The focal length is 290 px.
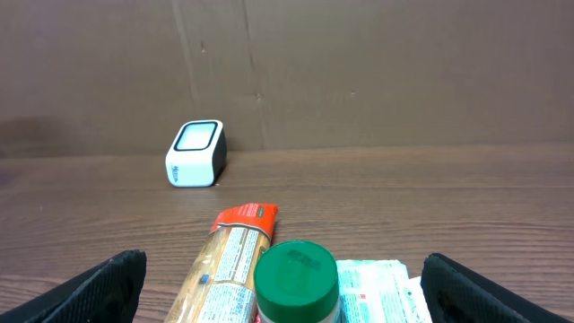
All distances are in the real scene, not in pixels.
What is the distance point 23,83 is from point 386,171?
84.7cm

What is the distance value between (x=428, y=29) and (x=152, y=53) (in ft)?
1.748

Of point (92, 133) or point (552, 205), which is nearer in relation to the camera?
point (552, 205)

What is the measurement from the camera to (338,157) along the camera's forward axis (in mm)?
579

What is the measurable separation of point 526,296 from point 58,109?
92.7 cm

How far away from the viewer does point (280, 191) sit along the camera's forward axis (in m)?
0.487

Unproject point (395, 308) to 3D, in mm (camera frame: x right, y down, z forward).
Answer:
(94, 125, 245)

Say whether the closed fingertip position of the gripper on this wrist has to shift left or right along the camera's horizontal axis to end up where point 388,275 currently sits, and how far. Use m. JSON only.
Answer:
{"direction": "right", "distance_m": 0.098}

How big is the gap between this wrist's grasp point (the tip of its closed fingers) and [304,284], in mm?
127

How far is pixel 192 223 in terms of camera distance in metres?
0.428

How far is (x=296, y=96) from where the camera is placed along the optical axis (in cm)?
58.9

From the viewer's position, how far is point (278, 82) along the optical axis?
583 millimetres

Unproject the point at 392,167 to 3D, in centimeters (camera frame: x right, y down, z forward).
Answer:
(19.3, 1.3, 52.1)

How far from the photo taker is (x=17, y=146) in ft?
2.555

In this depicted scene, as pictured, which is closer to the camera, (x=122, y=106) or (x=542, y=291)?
(x=542, y=291)

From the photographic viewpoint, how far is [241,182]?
0.527 meters

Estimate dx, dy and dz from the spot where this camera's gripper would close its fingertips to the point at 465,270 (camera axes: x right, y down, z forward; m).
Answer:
(0.048, -0.005, -0.018)

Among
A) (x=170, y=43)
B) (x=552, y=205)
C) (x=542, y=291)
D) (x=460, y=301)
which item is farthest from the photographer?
(x=170, y=43)

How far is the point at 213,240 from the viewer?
0.331 meters

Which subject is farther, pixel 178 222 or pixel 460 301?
pixel 178 222

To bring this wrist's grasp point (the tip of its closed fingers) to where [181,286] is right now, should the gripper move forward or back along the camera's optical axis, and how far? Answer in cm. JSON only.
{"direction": "forward", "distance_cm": 20.0}

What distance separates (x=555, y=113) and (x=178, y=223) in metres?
0.677

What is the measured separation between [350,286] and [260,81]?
0.437 meters

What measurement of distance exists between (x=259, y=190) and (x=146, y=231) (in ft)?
0.597

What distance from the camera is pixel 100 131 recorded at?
2.330 ft

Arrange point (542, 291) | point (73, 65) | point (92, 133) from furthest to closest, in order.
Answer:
point (92, 133) > point (73, 65) > point (542, 291)

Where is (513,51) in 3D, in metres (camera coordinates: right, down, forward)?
(0.391, -0.186, 0.492)
